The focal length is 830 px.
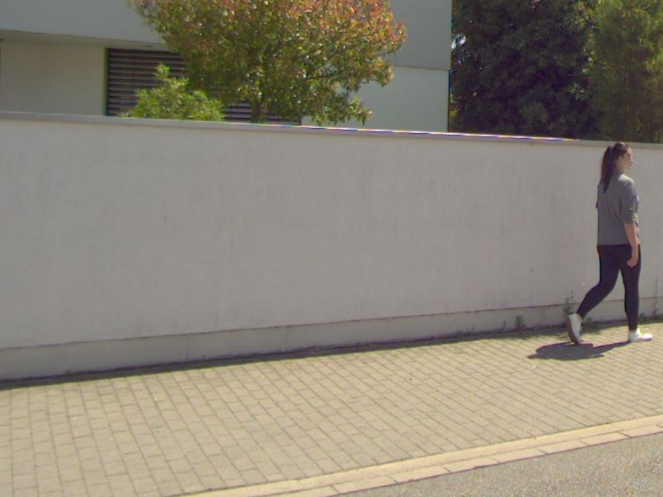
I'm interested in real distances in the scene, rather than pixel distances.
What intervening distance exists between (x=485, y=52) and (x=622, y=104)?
3537mm

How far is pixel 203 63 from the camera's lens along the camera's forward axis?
8.13 metres

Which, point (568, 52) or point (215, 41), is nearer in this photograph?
point (215, 41)

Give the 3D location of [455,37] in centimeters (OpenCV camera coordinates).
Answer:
(200, -333, 1335)

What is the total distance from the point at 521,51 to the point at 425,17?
4.85 feet

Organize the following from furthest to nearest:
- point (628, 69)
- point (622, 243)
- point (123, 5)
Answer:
point (123, 5) → point (628, 69) → point (622, 243)

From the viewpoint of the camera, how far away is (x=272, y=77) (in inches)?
316

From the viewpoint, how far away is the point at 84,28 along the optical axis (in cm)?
1026

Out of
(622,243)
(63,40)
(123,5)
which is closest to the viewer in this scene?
(622,243)

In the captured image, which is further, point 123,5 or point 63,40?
point 63,40

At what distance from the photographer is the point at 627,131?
8540mm

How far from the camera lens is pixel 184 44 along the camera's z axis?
26.3 feet

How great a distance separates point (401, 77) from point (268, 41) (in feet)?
13.1

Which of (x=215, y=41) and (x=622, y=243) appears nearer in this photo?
(x=622, y=243)

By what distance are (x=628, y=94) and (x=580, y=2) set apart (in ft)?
11.9

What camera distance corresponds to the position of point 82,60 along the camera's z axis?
1118 centimetres

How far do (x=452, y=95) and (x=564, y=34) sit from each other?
6.99 ft

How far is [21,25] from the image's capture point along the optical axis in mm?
10114

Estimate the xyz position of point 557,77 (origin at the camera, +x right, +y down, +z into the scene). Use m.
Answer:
(3.36, -2.45, 11.97)

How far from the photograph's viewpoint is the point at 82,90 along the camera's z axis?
11.2 m

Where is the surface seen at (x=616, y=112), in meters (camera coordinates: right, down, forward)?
(3.11, -1.41, 8.68)

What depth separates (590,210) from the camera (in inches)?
278

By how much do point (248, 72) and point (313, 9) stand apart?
2.79ft
